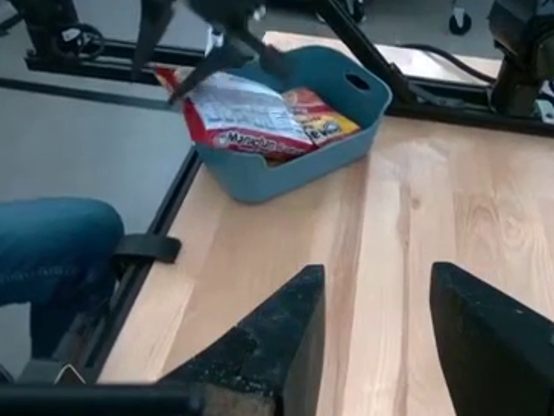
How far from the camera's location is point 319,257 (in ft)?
1.504

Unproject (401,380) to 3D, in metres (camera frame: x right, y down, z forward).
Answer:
(0.096, 0.133, 0.372)

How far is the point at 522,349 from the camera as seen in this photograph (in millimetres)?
63

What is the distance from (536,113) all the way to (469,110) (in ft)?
0.276

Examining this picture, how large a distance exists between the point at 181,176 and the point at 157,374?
8.79 inches

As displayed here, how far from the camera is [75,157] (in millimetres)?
1885

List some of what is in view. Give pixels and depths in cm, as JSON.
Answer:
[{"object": "teal bin", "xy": [342, 135], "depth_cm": 50.8}]

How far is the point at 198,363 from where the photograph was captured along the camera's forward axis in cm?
6.5

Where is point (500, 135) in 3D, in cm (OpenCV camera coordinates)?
(27.9, -9.0, 58.7)

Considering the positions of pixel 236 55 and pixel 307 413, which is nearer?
pixel 307 413

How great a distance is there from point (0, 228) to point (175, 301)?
0.469 m

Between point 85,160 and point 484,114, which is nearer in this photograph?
point 484,114

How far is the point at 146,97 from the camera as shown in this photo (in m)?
2.165

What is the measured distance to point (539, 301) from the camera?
1.369 ft

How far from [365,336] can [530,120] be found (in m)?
0.371

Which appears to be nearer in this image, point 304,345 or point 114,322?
point 304,345

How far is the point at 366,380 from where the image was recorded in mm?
373

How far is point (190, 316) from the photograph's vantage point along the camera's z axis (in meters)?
0.417
